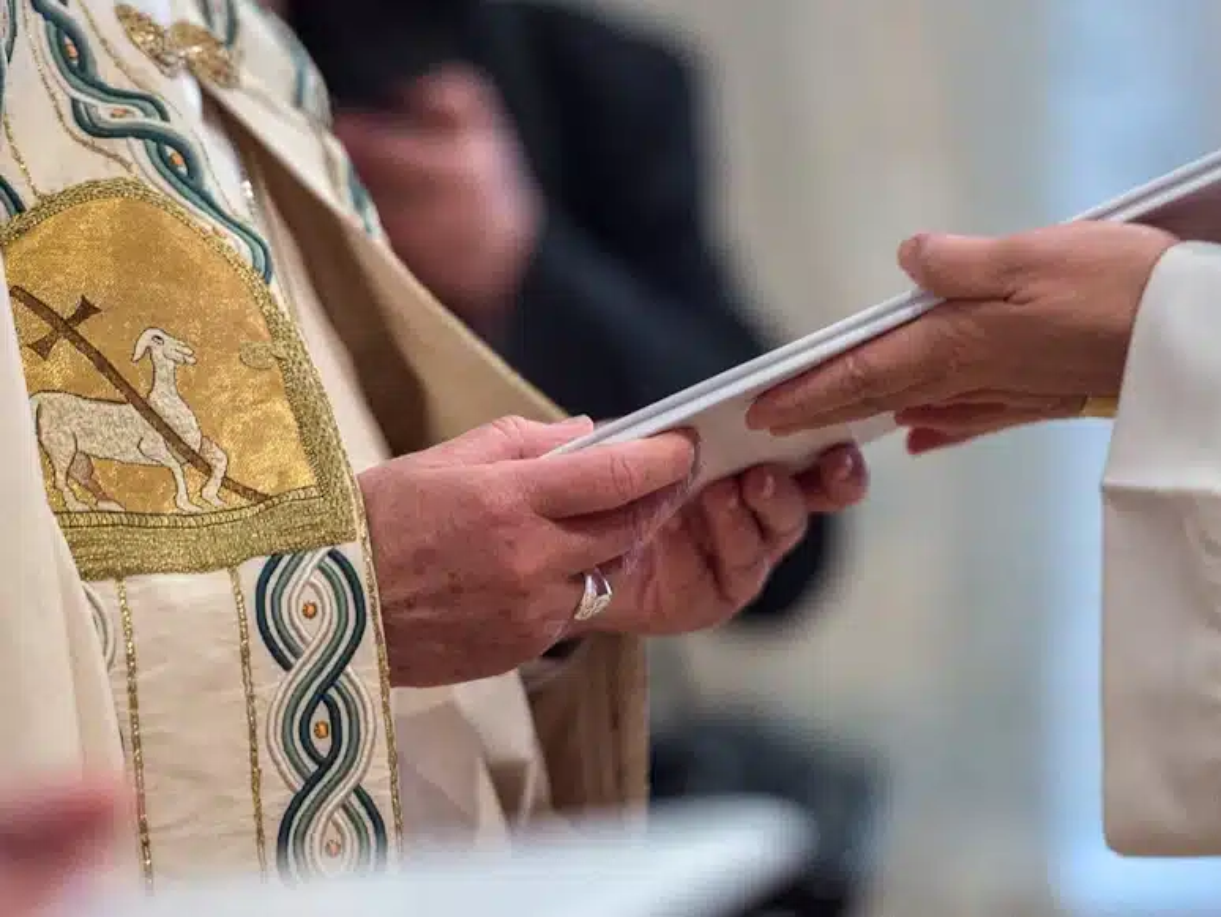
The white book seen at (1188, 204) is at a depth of 33.1 inches.
